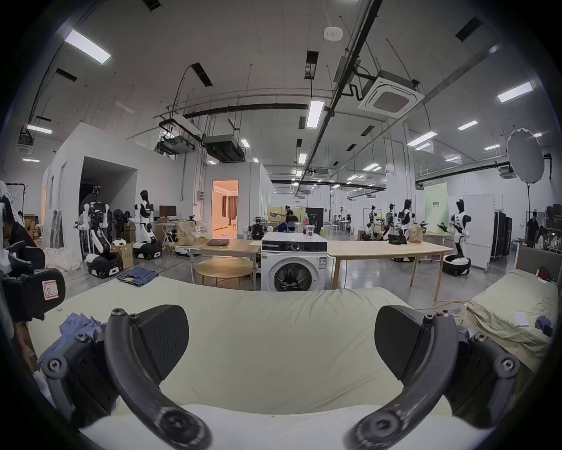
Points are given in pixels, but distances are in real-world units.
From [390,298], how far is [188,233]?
5.979 feet

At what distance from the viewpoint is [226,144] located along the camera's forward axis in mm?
4875

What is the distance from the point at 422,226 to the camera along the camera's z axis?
10.755 feet

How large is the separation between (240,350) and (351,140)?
31.313 feet

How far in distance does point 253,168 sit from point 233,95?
9.628ft

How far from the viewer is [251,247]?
1.632m

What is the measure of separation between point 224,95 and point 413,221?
6.732 metres

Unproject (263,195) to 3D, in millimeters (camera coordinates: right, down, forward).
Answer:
(-751, -1287, 7048)

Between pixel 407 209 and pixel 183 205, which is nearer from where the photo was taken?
pixel 407 209

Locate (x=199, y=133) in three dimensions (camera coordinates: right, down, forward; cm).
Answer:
(-238.9, -268.7, 404.4)

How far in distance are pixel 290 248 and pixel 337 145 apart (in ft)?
28.333

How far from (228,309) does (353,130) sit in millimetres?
8481

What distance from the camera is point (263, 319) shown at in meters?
0.713

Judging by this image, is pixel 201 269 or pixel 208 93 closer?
pixel 201 269

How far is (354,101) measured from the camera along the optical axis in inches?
175.44

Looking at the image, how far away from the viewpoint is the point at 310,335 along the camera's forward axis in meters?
0.591

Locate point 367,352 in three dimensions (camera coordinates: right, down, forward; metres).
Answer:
(0.323, 0.476, 0.445)

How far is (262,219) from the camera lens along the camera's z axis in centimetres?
309.1

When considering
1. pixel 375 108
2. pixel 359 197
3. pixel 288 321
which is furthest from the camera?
pixel 359 197

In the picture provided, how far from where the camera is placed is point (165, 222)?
4277mm

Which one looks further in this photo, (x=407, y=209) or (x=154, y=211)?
(x=154, y=211)

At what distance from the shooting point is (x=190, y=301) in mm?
798

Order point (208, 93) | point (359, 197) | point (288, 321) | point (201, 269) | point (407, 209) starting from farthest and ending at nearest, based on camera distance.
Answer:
point (359, 197) → point (208, 93) → point (407, 209) → point (201, 269) → point (288, 321)
